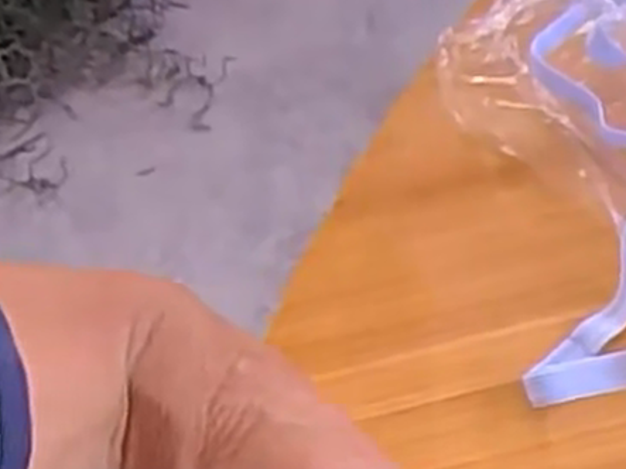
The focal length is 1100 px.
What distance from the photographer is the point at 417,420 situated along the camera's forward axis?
36.6cm

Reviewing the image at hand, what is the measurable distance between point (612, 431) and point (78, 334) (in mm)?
168

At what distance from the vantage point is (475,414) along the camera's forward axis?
0.36 m

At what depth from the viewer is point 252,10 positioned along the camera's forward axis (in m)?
1.54

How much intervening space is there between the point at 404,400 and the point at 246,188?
39.62 inches

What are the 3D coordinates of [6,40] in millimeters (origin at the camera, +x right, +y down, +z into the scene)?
(-378, -243, 1469)

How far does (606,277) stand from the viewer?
37.6cm

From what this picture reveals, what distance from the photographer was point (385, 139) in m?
0.43

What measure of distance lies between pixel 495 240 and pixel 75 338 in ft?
0.51

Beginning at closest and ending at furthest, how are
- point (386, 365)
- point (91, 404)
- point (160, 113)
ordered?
point (91, 404) < point (386, 365) < point (160, 113)

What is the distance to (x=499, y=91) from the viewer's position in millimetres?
415

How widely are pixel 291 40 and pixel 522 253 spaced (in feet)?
3.69

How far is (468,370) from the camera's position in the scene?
37.1cm

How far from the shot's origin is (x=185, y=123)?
1.45m

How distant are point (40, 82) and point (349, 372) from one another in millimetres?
1184

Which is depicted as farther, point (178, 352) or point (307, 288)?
point (307, 288)

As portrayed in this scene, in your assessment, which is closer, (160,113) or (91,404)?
(91,404)

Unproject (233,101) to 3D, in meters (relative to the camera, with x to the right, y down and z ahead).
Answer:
(-0.098, -0.171, 1.454)

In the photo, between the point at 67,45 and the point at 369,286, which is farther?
the point at 67,45

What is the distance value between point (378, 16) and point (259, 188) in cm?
27.6

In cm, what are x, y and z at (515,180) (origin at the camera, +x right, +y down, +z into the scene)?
(7.5, -2.0, 40.5)

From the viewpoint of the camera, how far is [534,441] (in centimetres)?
35.6

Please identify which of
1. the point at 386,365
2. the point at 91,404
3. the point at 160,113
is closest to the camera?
the point at 91,404
